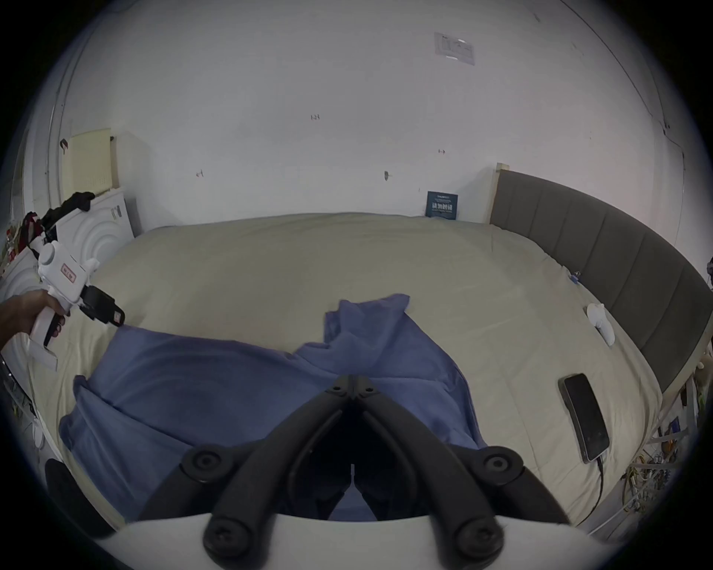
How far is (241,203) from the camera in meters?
0.939

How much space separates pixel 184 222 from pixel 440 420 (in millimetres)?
1454

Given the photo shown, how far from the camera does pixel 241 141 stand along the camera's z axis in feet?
2.509

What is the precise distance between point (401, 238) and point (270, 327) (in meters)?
0.502

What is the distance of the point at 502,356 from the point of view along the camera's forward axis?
0.280m

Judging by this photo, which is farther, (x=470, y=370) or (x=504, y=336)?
(x=504, y=336)

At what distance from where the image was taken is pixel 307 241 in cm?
62.4

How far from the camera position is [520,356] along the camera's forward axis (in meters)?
0.274

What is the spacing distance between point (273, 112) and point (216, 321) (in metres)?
0.958

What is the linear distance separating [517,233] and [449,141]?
55.0 centimetres

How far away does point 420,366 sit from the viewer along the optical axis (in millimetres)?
263

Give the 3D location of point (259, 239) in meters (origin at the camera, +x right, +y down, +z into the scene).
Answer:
(-0.321, -0.152, 0.641)

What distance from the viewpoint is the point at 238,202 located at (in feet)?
3.064

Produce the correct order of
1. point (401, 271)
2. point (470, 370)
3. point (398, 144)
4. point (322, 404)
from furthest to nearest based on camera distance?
point (398, 144)
point (401, 271)
point (470, 370)
point (322, 404)

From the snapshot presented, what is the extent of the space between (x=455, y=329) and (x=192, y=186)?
4.418 feet

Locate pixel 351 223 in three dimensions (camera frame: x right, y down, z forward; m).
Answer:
(-0.021, -0.242, 0.797)

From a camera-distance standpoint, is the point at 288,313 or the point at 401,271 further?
the point at 401,271

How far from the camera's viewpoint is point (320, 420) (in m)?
0.065

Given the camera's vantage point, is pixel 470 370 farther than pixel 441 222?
No

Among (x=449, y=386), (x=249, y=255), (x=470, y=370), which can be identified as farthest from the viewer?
(x=249, y=255)

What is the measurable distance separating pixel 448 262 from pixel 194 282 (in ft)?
2.123

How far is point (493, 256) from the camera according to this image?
22.32 inches

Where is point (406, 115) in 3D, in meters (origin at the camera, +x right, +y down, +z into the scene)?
(0.230, -0.790, 0.754)
